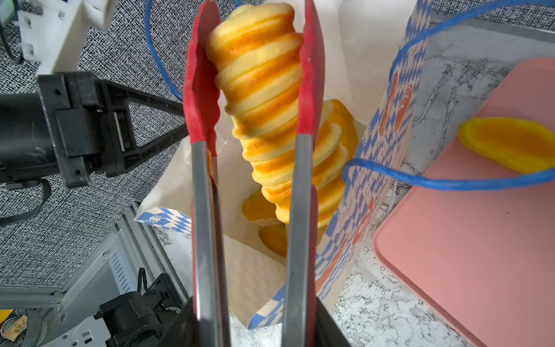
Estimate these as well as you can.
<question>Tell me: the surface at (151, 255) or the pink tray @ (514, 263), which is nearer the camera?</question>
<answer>The pink tray @ (514, 263), I think.</answer>
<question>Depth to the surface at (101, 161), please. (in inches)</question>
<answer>Around 6.3 inches.</answer>
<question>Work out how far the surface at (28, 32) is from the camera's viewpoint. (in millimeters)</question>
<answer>149 millimeters from the camera.</answer>
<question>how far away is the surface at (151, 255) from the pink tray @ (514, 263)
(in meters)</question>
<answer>Roughly 0.614 meters in a straight line.</answer>
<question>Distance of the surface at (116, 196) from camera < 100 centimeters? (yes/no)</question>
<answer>yes</answer>
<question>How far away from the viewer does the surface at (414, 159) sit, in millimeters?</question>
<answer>About 416 millimeters.</answer>
